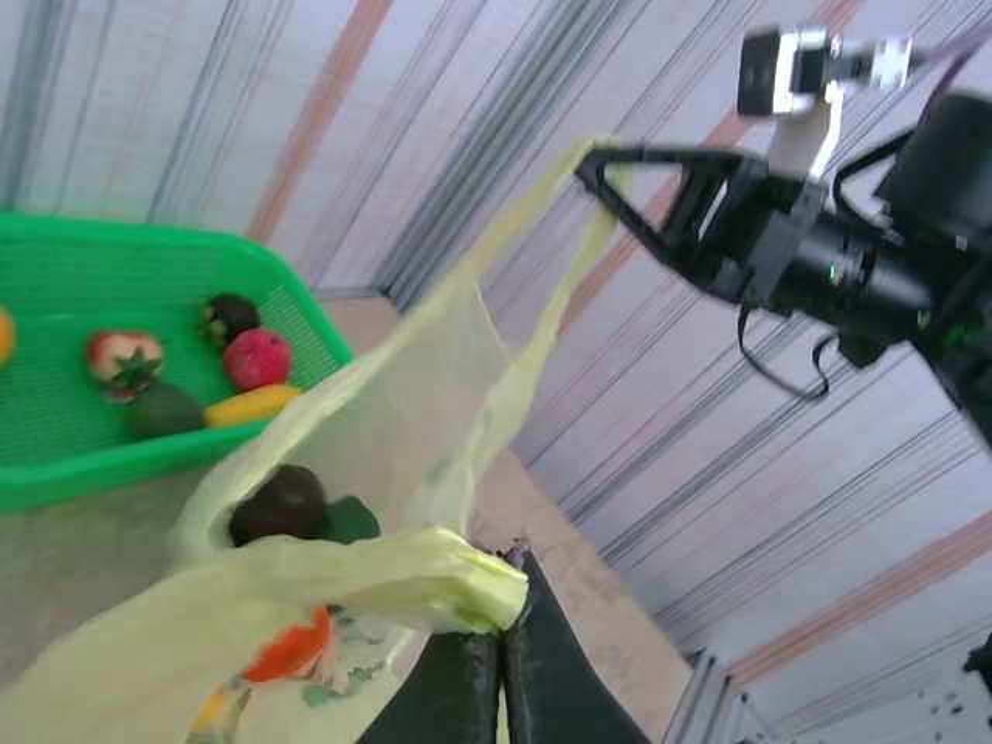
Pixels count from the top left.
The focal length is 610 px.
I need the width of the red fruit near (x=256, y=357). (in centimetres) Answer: Roughly 6.9 centimetres.
